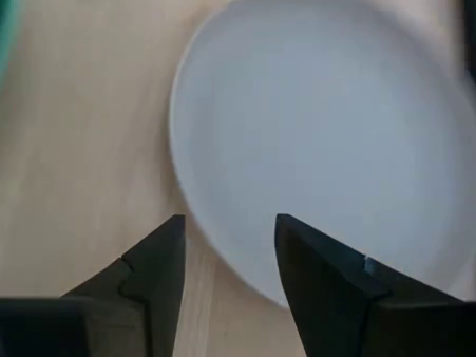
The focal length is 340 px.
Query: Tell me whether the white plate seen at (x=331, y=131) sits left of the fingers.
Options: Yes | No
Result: No
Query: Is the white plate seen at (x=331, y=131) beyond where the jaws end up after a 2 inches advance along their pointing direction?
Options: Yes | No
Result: Yes
